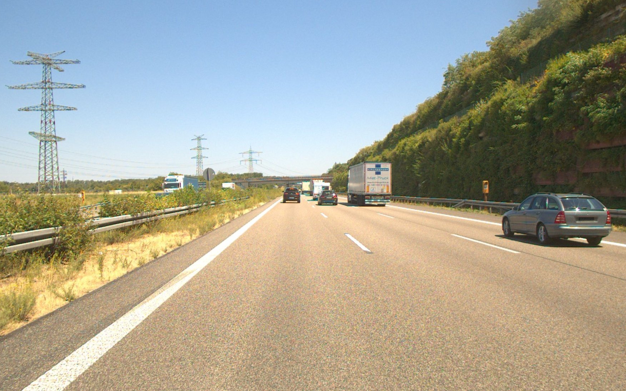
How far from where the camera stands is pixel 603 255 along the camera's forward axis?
537 inches

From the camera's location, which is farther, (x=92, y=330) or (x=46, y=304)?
(x=46, y=304)

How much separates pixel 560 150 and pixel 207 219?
22.3 metres

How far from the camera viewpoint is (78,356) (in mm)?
5283

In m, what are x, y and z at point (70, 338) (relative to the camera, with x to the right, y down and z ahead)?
(-2.49, 1.40, 5.90)

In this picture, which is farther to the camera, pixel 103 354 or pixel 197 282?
pixel 197 282

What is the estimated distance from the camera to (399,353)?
5.43 metres

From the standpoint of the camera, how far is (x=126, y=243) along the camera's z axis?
15.7 m

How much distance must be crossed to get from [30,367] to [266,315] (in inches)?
110

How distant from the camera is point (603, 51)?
106 feet

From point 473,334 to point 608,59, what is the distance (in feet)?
100

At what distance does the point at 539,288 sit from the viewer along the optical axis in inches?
359

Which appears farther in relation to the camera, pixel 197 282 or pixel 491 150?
pixel 491 150

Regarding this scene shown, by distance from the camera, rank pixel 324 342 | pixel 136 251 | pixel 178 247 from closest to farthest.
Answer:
1. pixel 324 342
2. pixel 136 251
3. pixel 178 247

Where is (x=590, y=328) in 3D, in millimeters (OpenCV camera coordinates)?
(3109, 1417, 6502)

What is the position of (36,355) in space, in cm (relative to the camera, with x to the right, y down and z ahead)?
(-254, 140, 528)

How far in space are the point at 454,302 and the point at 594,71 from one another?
93.8 feet

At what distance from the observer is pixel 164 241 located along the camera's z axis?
53.4ft

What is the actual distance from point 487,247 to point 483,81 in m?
56.8

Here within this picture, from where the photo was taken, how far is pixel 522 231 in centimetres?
1842

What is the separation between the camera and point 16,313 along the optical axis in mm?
6445

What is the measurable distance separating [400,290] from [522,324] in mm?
2495

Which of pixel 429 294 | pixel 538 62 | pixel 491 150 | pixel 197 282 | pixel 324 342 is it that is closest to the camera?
pixel 324 342
